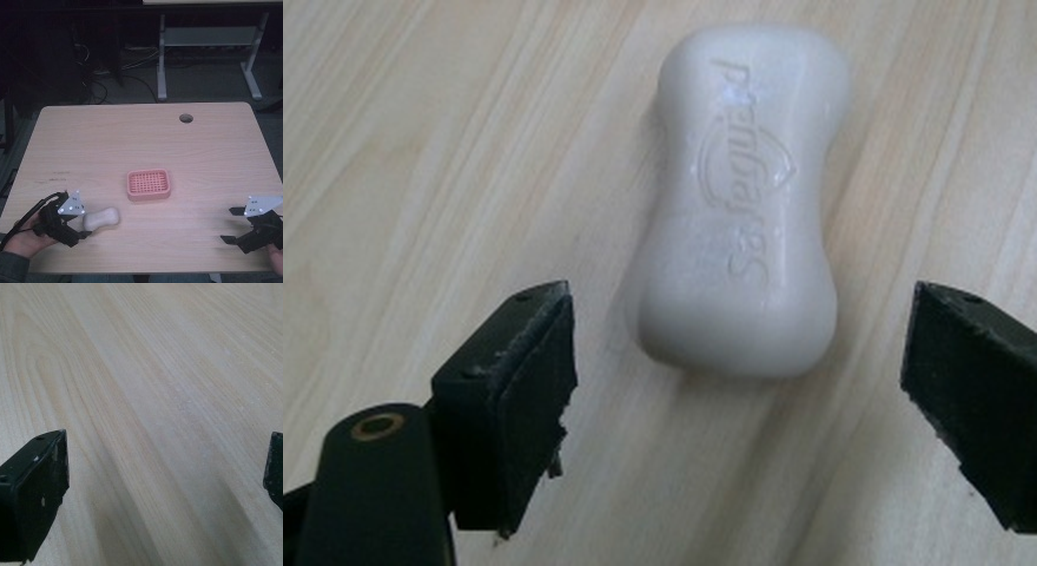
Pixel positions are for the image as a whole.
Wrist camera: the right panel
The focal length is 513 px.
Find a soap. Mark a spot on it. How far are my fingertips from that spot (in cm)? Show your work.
Where the fingertips would meet: pixel (739, 317), depth ≈ 11.4 cm
Soap: pixel (743, 196), depth ≈ 11.7 cm
Ahead = object depth - fingertip depth = 11.7 - 11.4 = 0.3 cm
Right of the fingertips ≈ 0.1 cm
Down from the fingertips ≈ -2.7 cm
Distance = √(ahead² + right² + down²) = √(0.3² + 0.1² + (-2.7)²) = 2.7 cm
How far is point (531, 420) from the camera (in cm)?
7.8
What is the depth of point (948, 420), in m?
0.09
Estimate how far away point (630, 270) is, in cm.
15.0
